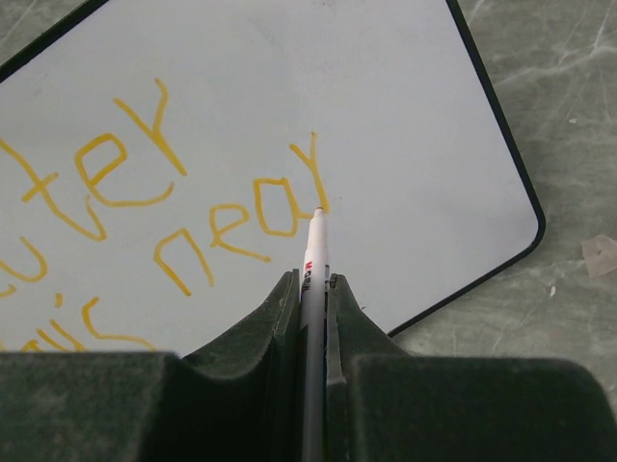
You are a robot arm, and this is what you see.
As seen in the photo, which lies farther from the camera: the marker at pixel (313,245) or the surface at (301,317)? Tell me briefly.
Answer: The marker at pixel (313,245) sits farther back.
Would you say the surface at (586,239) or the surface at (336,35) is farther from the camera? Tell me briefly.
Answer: It's the surface at (586,239).
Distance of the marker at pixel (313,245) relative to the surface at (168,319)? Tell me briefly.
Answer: Looks like 192 mm.
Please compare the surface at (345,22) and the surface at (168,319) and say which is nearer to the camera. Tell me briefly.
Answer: The surface at (345,22) is in front.
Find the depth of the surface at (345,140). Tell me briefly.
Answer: Maybe 272 mm.
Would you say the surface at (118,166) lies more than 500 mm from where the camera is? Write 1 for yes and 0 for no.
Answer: 0
